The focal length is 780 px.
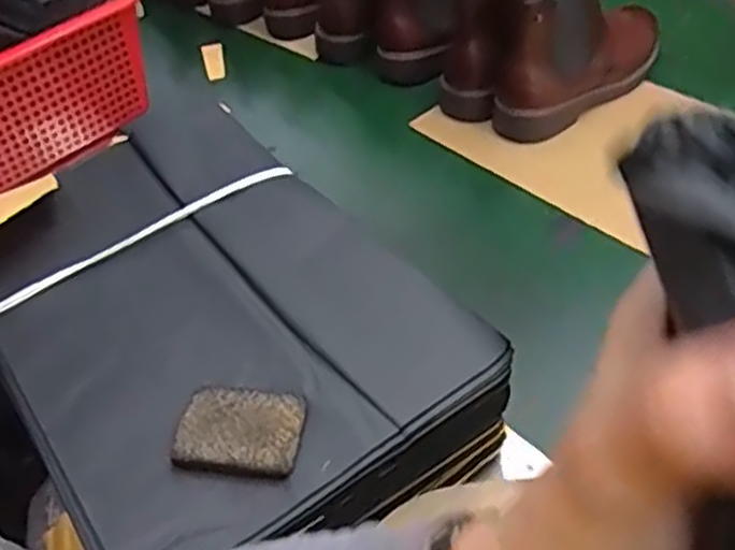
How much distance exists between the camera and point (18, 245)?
55.0 cm

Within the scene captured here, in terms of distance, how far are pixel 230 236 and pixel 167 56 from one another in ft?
1.78

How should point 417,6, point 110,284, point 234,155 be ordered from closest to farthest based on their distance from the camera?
point 110,284 → point 234,155 → point 417,6

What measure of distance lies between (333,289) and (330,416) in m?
0.15

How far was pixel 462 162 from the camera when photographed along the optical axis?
0.90m

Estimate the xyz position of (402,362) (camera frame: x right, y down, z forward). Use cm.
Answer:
(2.6, 6.6, 58.9)

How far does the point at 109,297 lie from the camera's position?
529 mm

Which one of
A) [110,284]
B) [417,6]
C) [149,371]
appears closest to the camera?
[149,371]

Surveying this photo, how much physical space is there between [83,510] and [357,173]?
1.876 feet

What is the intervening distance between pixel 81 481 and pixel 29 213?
0.724 ft

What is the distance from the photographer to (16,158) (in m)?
0.80

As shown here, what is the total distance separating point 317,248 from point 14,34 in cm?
38.7

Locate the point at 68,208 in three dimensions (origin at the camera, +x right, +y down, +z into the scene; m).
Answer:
(-0.219, -0.048, 0.571)

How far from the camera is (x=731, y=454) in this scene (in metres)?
0.12

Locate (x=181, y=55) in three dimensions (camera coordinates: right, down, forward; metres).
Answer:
(-0.252, -0.297, 1.054)

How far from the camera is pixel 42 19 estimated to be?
734 mm

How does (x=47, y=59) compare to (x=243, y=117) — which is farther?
(x=243, y=117)

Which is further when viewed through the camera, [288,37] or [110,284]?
[288,37]

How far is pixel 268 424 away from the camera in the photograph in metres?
0.44

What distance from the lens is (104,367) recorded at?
487mm

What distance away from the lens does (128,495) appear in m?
0.43

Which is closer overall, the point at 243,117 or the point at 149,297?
the point at 149,297

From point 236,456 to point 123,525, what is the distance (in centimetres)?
6.8
